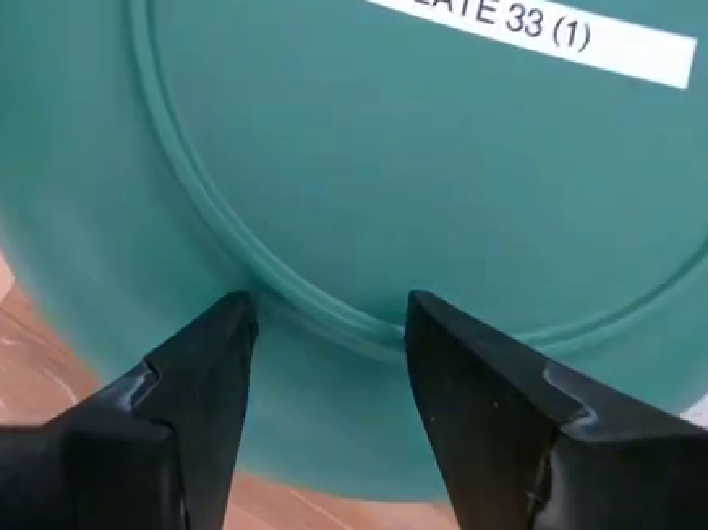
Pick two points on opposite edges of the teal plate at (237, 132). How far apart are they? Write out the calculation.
Physical size: about 12.1 cm
Opposite edges: (371, 4), (371, 496)
Size in the image = 496 - 4 = 492 px
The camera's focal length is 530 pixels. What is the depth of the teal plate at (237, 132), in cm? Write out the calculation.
Distance from the camera = focal length * physical size / size in the image = 530 * 12.1 / 492 = 13.0 cm
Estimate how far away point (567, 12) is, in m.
0.138
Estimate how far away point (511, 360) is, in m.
0.074
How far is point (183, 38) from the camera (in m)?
0.119
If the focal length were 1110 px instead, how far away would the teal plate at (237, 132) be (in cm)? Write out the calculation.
Distance from the camera = focal length * physical size / size in the image = 1110 * 12.1 / 492 = 27.3 cm
